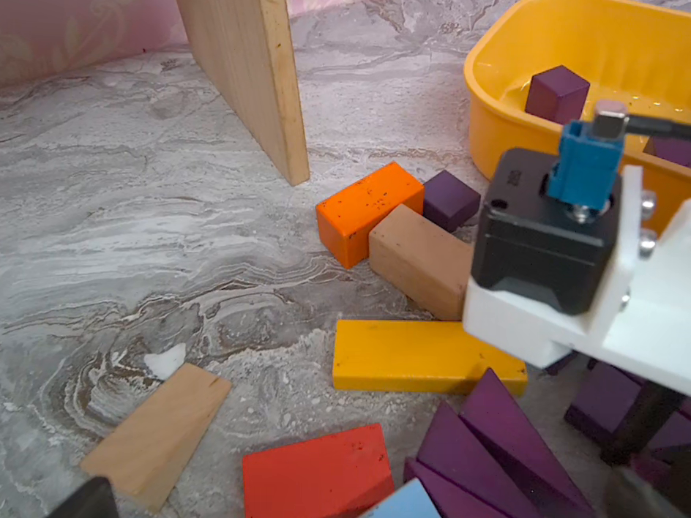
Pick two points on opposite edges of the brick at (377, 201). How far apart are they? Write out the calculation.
Actual size ≈ 6.4 cm
Opposite edges: (325, 246), (409, 174)
Size in pixels = √((409 − 325)² + (246 − 174)²) = 111 px
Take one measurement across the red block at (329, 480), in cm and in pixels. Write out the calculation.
Actual size ≈ 5.9 cm
Opposite edges: (245, 502), (389, 466)
Size in pixels = √((389 − 245)² + (502 − 466)²) = 148 px
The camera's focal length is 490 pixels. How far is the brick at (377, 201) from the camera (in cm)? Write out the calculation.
Depth = focal length × actual size ÷ size in pixels = 490 × 6.4 ÷ 111 = 28.3 cm
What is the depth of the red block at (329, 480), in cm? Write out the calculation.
Depth = focal length × actual size ÷ size in pixels = 490 × 5.9 ÷ 148 = 19.5 cm
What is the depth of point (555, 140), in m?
0.265
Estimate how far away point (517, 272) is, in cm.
12.3
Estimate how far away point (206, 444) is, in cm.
22.6
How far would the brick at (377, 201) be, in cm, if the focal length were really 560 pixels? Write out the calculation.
Depth = focal length × actual size ÷ size in pixels = 560 × 6.4 ÷ 111 = 32.3 cm
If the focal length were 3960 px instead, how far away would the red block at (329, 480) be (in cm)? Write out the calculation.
Depth = focal length × actual size ÷ size in pixels = 3960 × 5.9 ÷ 148 = 157.9 cm
